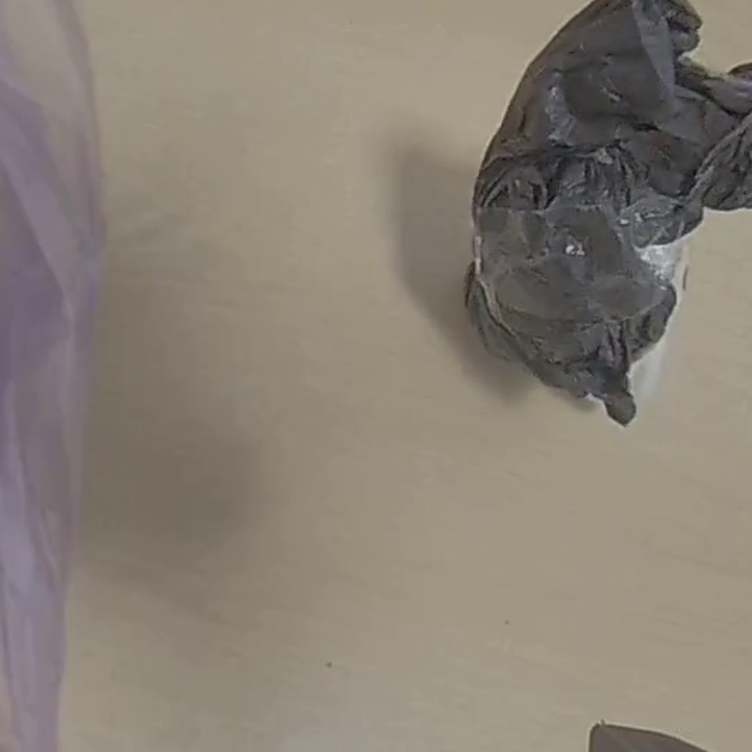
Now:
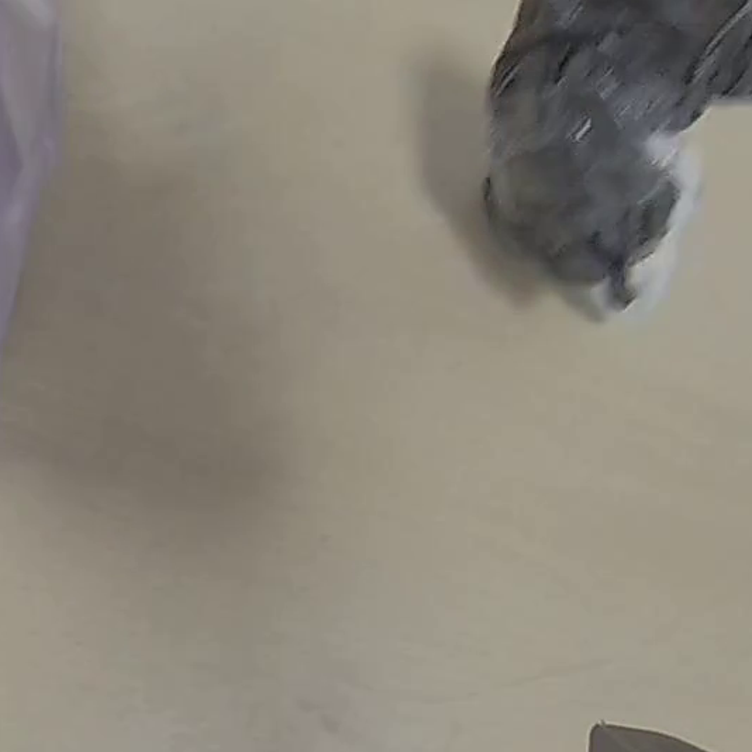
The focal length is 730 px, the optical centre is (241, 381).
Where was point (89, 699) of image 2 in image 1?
out of view
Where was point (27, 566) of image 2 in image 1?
[25, 716]
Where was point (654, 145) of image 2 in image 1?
[651, 255]
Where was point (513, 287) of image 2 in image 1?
[500, 384]
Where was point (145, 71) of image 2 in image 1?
[107, 174]
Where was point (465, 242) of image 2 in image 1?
[447, 339]
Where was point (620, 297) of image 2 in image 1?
[623, 413]
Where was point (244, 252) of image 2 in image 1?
[224, 369]
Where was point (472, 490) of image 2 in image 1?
[473, 599]
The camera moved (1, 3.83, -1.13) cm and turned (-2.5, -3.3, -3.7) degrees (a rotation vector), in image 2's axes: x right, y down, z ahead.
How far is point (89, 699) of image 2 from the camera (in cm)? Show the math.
In image 1: out of view, so can't triangulate
Estimated depth ~ 27.0 cm
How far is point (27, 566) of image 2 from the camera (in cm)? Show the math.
In image 1: (25, 716)
Lens distortion: too large to triangulate
Estimated depth ~ 28.3 cm
